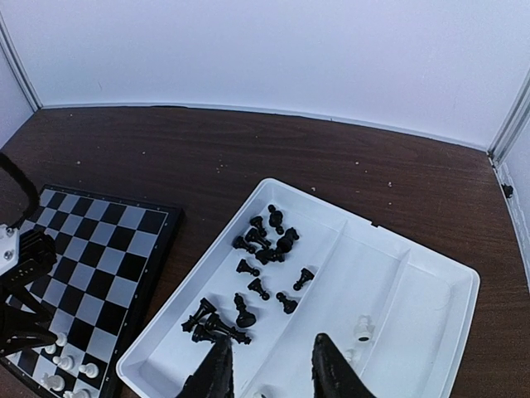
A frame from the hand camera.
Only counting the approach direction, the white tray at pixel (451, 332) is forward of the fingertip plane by 0.09 meters.
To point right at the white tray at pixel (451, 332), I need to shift 0.19 meters right and 0.13 meters down.
